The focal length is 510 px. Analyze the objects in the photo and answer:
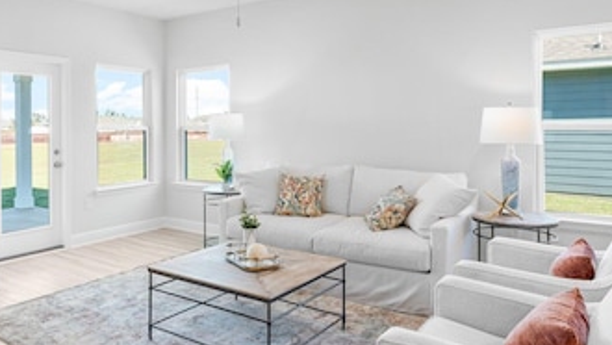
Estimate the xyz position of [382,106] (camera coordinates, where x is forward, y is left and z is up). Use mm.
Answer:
(5038, -702, 635)

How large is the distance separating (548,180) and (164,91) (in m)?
4.41

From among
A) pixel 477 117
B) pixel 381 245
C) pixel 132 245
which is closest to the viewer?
pixel 381 245

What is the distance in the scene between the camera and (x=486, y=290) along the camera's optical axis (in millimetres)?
2395

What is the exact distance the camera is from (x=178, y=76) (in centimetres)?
639

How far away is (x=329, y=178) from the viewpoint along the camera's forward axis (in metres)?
4.95

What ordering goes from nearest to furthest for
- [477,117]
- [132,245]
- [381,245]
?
[381,245] → [477,117] → [132,245]

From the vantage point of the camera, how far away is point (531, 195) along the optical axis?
4454 mm

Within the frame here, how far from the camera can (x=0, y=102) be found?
15.3ft

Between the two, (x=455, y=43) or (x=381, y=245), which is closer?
(x=381, y=245)

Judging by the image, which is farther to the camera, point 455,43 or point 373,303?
point 455,43

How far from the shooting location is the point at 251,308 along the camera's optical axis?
370 cm

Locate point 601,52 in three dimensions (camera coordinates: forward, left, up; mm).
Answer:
(4243, -2205, 916)

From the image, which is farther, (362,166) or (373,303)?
(362,166)

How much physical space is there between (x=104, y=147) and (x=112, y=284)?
88.6 inches

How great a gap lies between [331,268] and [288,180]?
1729mm

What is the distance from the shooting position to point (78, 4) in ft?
17.2

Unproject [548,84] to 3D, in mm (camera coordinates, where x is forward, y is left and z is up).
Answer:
(4453, -1915, 718)

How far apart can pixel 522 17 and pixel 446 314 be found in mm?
2901

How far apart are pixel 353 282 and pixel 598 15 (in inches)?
106

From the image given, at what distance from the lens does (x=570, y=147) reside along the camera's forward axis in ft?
14.5

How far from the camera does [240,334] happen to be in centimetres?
325

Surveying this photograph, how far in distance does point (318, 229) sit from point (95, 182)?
2.88m
